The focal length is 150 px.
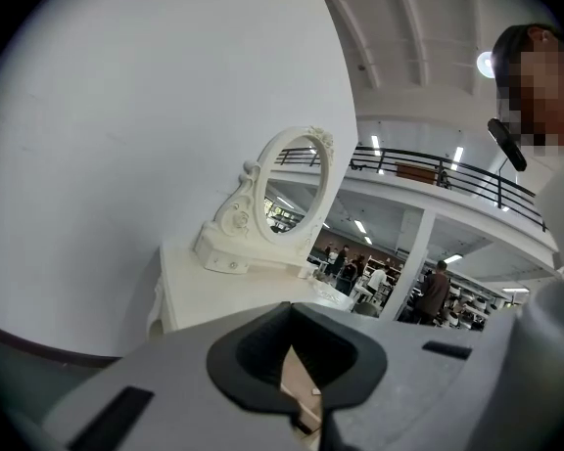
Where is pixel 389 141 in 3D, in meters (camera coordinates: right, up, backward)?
(3.802, 3.092, -4.143)

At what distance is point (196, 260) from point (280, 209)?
4291 millimetres

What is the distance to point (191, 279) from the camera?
36.1cm

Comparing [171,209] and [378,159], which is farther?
[378,159]

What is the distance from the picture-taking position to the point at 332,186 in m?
1.03

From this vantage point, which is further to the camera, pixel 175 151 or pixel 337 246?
pixel 337 246

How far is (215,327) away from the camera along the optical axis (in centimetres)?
6.9

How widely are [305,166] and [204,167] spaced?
3444 millimetres

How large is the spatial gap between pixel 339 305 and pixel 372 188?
2934mm

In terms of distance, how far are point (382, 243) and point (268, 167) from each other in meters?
6.37

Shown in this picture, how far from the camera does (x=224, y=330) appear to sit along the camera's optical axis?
6.7cm

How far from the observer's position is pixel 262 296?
463 mm

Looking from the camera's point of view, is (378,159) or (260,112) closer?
(260,112)

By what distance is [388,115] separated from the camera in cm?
291.0

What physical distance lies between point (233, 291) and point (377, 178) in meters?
3.33

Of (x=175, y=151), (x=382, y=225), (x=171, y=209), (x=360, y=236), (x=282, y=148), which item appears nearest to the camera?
(x=175, y=151)

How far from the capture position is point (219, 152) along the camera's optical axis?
50.6 centimetres

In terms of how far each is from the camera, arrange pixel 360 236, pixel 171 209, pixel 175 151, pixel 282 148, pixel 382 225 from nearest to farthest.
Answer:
pixel 175 151
pixel 171 209
pixel 282 148
pixel 382 225
pixel 360 236

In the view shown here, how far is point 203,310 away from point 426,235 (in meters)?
3.05

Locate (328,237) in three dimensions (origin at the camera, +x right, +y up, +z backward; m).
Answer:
(2.033, -0.510, -6.212)

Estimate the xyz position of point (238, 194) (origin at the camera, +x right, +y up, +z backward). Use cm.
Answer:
(-17.9, 12.9, -58.9)

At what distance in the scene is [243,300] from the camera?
387mm

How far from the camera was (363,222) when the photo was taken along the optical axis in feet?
16.21
